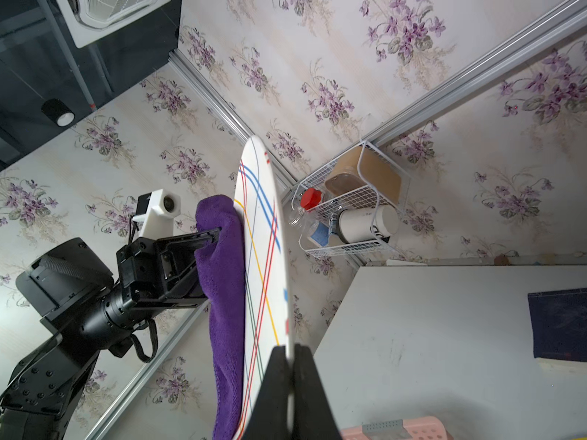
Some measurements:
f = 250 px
Depth of the surface at column 374, row 80 from the viewer? [centimeters] 51 cm
When you look at this photo, can you tell me which of the two, the surface at column 559, row 362 or the surface at column 421, row 289, is positioned farther away from the camera that took it? the surface at column 421, row 289
How far is the surface at column 520, row 267 located from the surface at column 559, row 362? [centimeters] 20 cm
How much distance separates the camera from the surface at column 175, row 421? [centimeters] 66 cm
Okay, the surface at column 496, row 137 versus the surface at column 520, row 267: which one's closer to the camera? the surface at column 496, row 137
i need the depth for the surface at column 550, row 266
[centimeters] 49 cm
